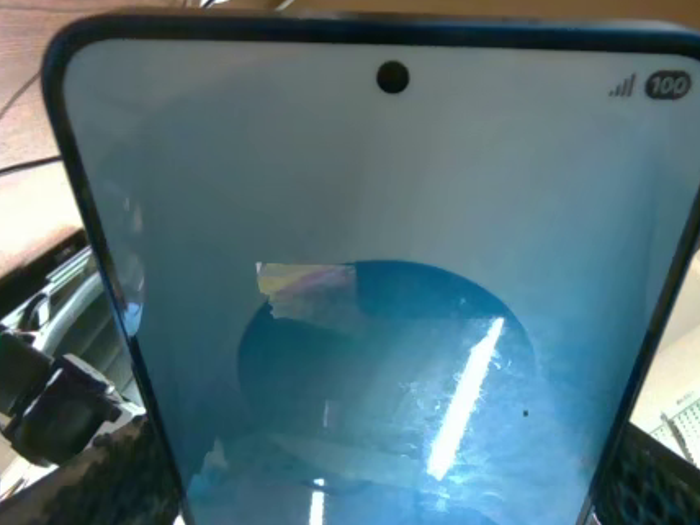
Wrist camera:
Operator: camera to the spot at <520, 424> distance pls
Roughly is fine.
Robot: Roughly 82 mm.
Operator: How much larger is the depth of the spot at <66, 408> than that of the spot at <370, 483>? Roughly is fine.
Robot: Roughly 425 mm.
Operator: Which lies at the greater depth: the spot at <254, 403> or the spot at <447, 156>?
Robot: I'd go with the spot at <254, 403>.
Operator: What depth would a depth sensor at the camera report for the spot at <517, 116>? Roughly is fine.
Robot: Around 59 mm.
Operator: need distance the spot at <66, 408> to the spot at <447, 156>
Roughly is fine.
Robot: About 549 mm.
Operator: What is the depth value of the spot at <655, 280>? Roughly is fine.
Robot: I'd say 68 mm.
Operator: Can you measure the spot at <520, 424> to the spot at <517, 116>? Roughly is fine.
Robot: Estimated: 49 mm.
